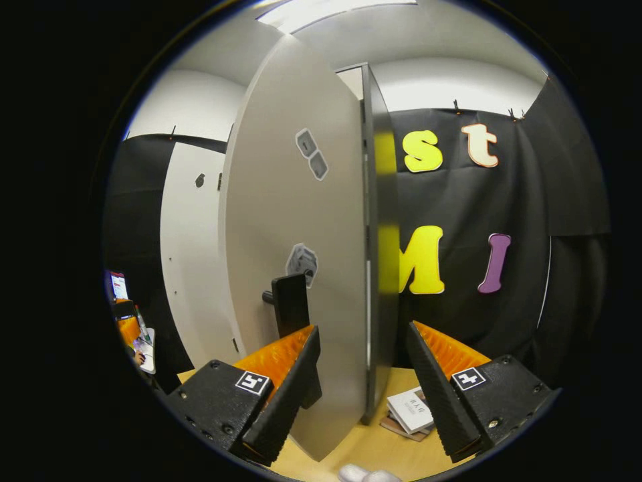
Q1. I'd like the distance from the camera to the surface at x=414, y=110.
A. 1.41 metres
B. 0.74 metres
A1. B

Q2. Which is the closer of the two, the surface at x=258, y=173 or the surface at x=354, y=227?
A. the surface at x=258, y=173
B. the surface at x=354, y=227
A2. A

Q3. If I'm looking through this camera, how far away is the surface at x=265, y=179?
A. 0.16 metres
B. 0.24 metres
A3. A

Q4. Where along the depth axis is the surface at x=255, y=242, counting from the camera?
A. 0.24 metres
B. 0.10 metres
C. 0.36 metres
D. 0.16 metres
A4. D

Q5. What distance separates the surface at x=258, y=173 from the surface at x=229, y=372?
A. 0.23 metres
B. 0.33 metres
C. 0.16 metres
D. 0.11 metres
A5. C

